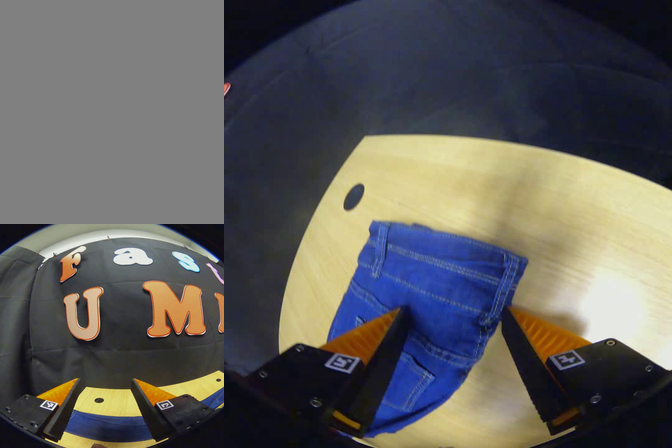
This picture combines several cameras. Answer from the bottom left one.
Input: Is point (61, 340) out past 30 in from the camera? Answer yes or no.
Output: no
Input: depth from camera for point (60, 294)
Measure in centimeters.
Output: 53.5 cm
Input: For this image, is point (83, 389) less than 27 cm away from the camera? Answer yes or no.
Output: no
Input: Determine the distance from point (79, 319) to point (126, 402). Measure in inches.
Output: 24.1 in
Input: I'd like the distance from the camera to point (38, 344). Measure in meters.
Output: 0.509 m
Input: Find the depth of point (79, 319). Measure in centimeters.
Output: 52.5 cm
